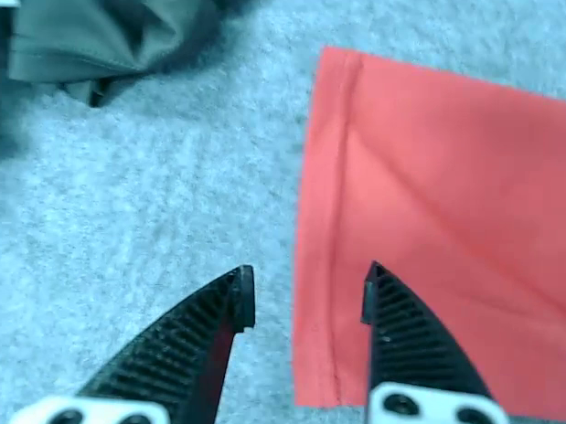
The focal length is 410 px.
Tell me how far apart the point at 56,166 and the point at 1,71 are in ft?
0.176

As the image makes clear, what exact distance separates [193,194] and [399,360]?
0.420ft

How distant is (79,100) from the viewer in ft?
0.630

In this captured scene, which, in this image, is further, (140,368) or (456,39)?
(456,39)

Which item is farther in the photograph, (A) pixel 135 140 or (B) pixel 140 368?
(A) pixel 135 140

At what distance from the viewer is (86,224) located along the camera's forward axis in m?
0.191

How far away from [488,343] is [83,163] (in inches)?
7.83

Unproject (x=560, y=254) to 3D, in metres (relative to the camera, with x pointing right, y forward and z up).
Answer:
(0.122, 0.189, -0.019)

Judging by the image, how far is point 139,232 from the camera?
191 mm

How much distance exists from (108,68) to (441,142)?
5.81 inches

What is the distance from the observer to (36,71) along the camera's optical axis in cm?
17.0

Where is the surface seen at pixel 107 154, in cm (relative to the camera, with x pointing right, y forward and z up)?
(-8.2, 19.3, 2.7)

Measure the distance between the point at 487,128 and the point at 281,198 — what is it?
9.8 centimetres

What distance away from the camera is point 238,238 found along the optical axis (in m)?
0.192

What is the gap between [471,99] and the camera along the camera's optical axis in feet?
0.629

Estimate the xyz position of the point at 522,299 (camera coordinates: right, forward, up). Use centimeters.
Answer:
(10.5, 18.7, -3.8)

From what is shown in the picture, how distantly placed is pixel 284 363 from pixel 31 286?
4.80 inches

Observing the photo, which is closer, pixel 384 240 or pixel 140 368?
pixel 140 368

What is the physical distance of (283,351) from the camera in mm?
189

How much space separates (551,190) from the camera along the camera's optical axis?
19.3cm

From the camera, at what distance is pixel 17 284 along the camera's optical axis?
0.190 metres
